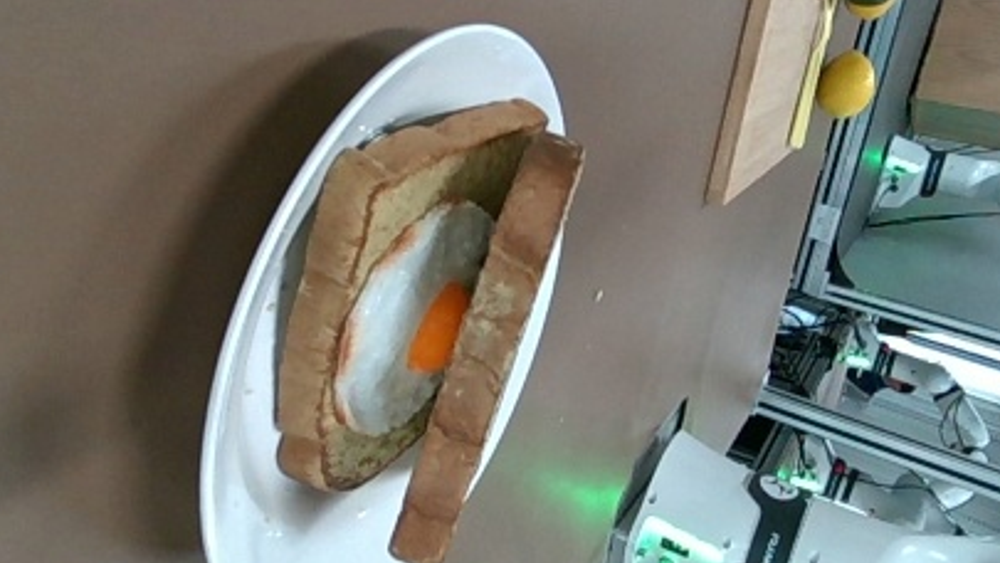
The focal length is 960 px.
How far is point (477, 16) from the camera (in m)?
0.375
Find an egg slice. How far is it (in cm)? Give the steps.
Position in the image: (398, 339)
Endpoints: (366, 433), (444, 204)
Span in pixels = √((444 − 366)² + (433 − 204)²) = 242 px
Physical span ≈ 8.5 cm
Depth = focal length × physical span ÷ span in pixels = 960 × 8.5 ÷ 242 = 33.7 cm
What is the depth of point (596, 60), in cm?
50.1
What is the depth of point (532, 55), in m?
0.343
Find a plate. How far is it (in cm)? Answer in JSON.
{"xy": [300, 556], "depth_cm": 32.9}
